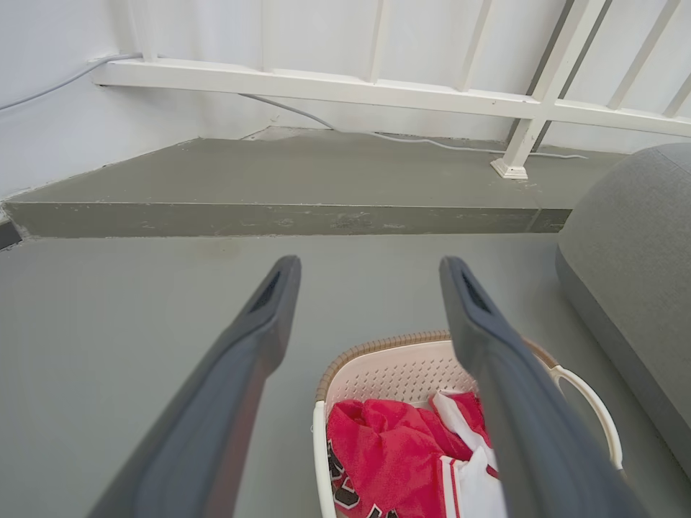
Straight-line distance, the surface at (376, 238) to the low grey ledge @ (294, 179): 203 millimetres.
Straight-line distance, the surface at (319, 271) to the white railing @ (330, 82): 340 millimetres.
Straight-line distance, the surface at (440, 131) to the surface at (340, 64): 322 millimetres.
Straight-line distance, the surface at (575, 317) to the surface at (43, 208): 928 millimetres.
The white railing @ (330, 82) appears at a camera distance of 620 millimetres.
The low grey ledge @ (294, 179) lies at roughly 706 millimetres from the camera.
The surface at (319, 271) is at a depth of 633 millimetres.
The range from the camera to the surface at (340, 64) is 825 millimetres.
